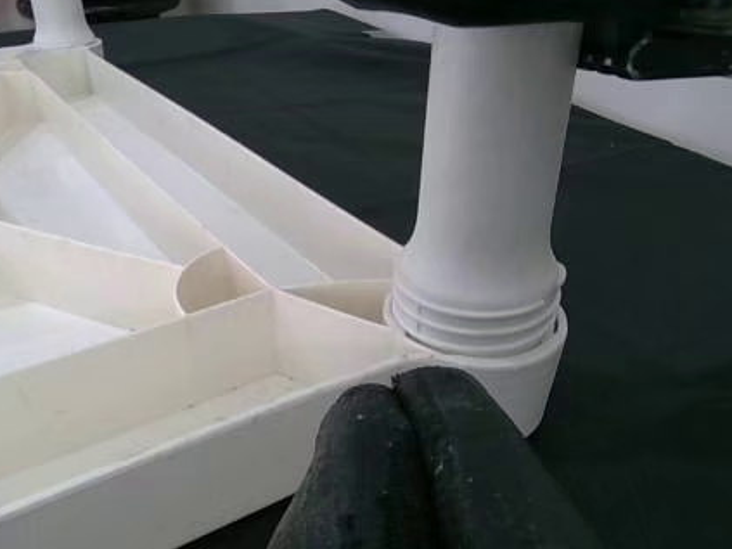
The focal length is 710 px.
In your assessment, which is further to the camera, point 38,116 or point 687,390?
point 38,116

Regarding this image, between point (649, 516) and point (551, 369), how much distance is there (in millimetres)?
54

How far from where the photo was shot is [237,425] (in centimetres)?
17.4

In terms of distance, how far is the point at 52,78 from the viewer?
500mm

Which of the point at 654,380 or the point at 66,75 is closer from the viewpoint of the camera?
the point at 654,380

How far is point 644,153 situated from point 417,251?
366 mm

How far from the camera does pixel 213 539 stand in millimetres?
185

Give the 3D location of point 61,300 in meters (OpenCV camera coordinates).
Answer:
(-0.115, 0.010, 0.267)

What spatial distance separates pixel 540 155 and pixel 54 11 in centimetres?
44.3

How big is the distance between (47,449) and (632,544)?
17.3cm

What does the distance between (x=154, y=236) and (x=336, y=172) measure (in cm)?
15.2

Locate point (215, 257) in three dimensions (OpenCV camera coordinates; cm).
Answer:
(-5.3, -0.6, 25.0)

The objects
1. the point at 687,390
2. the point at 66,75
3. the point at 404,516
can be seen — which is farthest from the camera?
the point at 66,75

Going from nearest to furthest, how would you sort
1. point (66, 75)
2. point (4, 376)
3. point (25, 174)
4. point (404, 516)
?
point (404, 516) < point (4, 376) < point (25, 174) < point (66, 75)

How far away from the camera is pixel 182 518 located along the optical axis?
0.575 feet

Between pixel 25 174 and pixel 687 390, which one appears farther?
pixel 25 174

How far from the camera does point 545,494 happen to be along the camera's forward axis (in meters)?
0.07

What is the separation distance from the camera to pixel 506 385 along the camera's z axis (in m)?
0.21

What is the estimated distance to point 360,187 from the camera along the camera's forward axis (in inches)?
15.97

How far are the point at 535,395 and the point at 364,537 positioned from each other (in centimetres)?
16.8

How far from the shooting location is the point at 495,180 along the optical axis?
0.19 m

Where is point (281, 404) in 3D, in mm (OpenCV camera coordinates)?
(-21, 32, 174)

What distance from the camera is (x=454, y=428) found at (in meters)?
0.07
